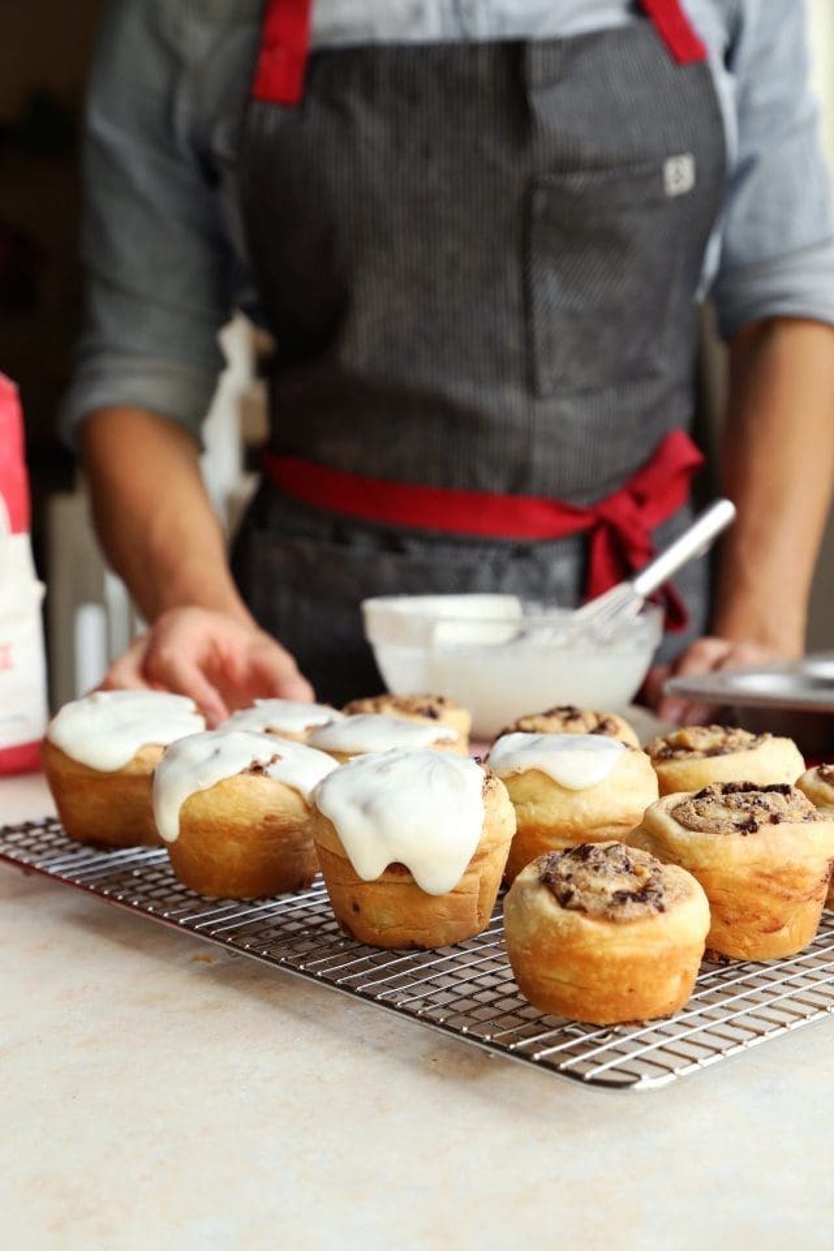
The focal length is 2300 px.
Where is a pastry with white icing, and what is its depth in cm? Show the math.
Position in the image: (412, 846)
Edge pixels: (399, 752), (425, 948)
Size in pixels = √((425 - 399)² + (948 - 752)²) = 198 px
Physical size ≈ 8.8 cm
Depth = focal length × physical size / size in pixels = 2300 × 8.8 / 198 = 102.2 cm
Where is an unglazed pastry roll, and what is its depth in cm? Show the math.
Position in the image: (606, 933)
Edge pixels: (504, 920), (703, 946)
Size in pixels = √((703 - 504)² + (946 - 920)²) = 201 px
Physical size ≈ 8.3 cm
Depth = focal length × physical size / size in pixels = 2300 × 8.3 / 201 = 95.0 cm
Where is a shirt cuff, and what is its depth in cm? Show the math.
Position in the image: (137, 392)
Edge pixels: (65, 395), (214, 388)
Size in pixels = √((214 - 65)² + (395 - 388)²) = 149 px
Physical size ≈ 11.2 cm
Depth = focal length × physical size / size in pixels = 2300 × 11.2 / 149 = 172.9 cm
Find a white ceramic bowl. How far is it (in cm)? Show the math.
Position in the image: (506, 653)
Edge pixels: (368, 640), (647, 669)
Size in pixels = √((647 - 368)² + (669 - 640)²) = 281 px
Physical size ≈ 17.8 cm
Depth = focal length × physical size / size in pixels = 2300 × 17.8 / 281 = 145.7 cm
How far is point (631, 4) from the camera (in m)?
1.648
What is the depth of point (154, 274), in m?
1.732
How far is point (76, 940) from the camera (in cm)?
109.2
